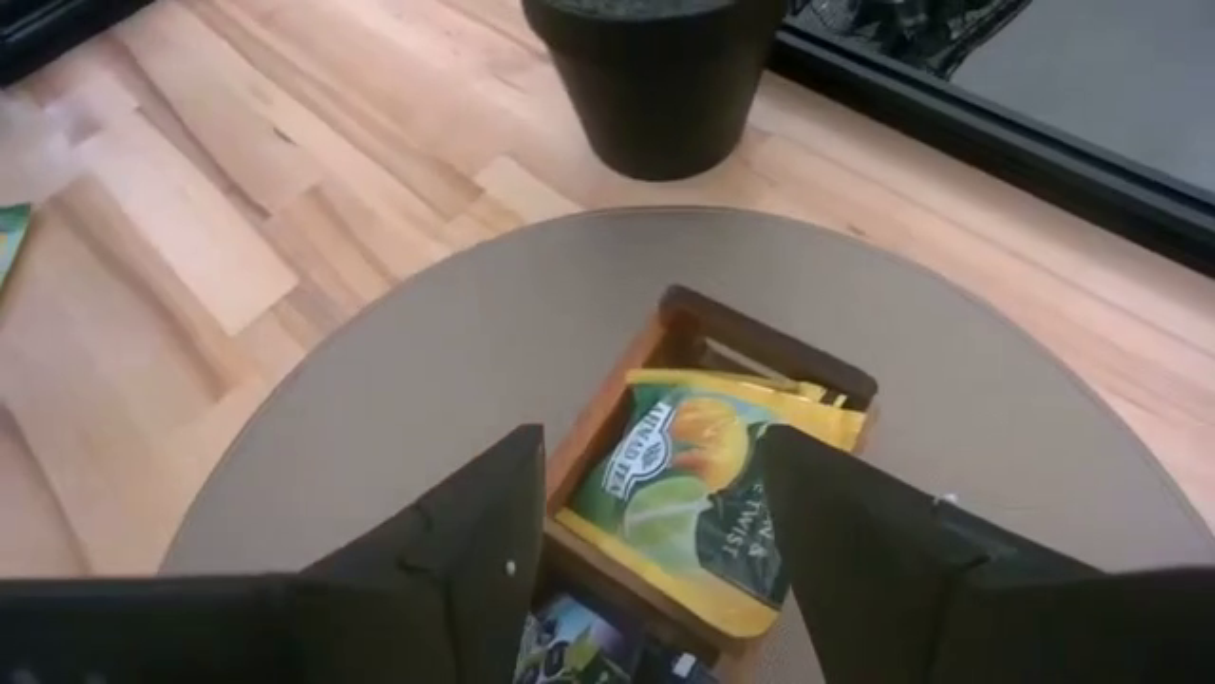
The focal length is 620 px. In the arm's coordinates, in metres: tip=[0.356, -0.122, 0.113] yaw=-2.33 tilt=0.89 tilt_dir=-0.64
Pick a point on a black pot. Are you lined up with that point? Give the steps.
Black pot: pixel (659, 69)
Going straight down, the gripper lands at: (677, 540)
Offset right in the image ≈ 0.004 m
Offset up in the image ≈ 0.165 m
Image right, in the arm's axes = (cos(yaw), sin(yaw)) = (cos(-2.33), sin(-2.33)) = (-0.688, -0.725)
Image up, in the arm's axes = (-sin(yaw), cos(yaw)) = (0.725, -0.688)
Move = offset right * image right + offset up * image up = 0.004 * (-0.688, -0.725) + 0.165 * (0.725, -0.688) = (0.117, -0.116) m
New position = tip + move = (0.356, -0.122) + (0.117, -0.116) = (0.473, -0.238) m
Length of the move = sqrt(0.117^2 + (-0.116)^2) = 0.165 m
Lined up (within 0.02 m)? 0.165 >= 0.02, so no
